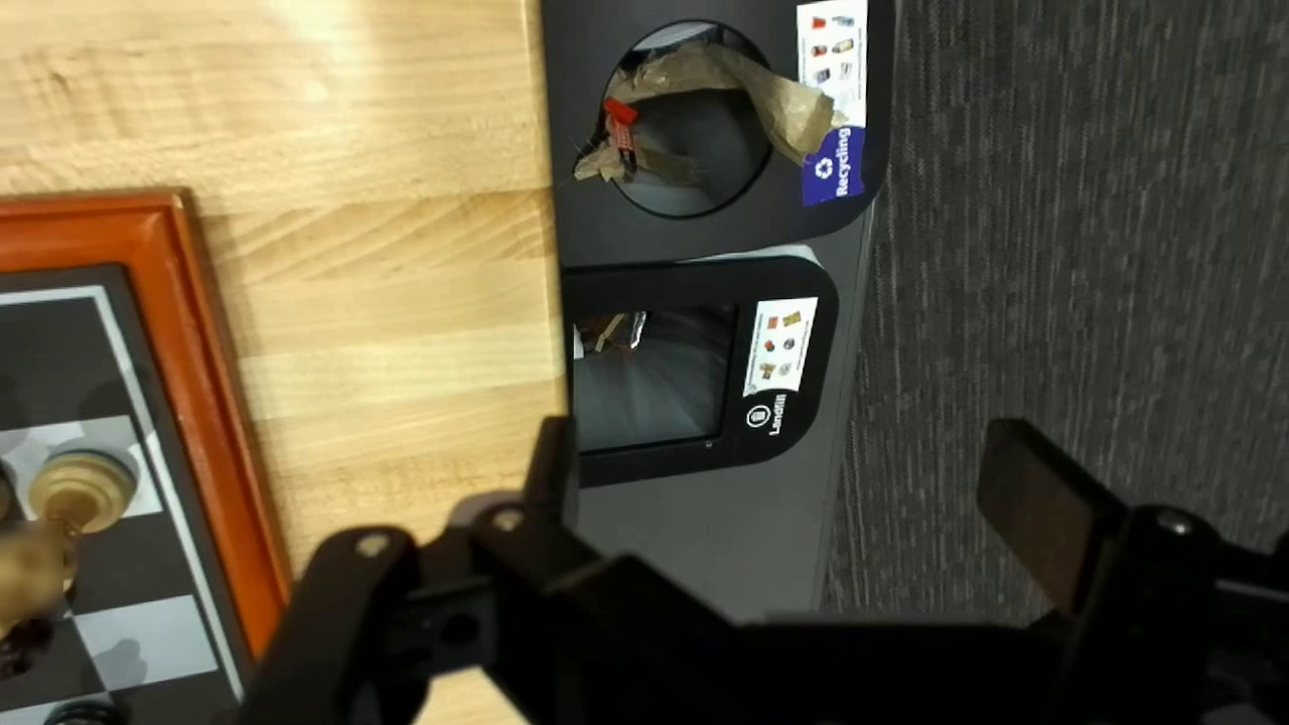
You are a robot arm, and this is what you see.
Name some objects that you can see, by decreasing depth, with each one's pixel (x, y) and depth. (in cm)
1. black recycling bin: [750, 197], 81.0 cm
2. crumpled brown paper: [795, 117], 74.7 cm
3. chessboard with wooden frame: [144, 579], 27.3 cm
4. gold chess piece: [74, 494], 23.7 cm

